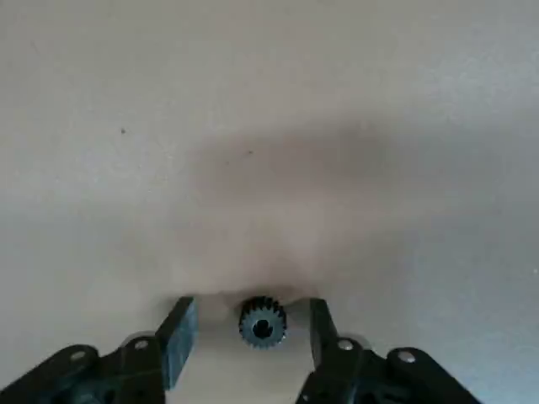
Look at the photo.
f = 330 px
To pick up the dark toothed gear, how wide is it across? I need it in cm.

Approx. 2.1 cm

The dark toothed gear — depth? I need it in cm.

Approx. 14.5 cm

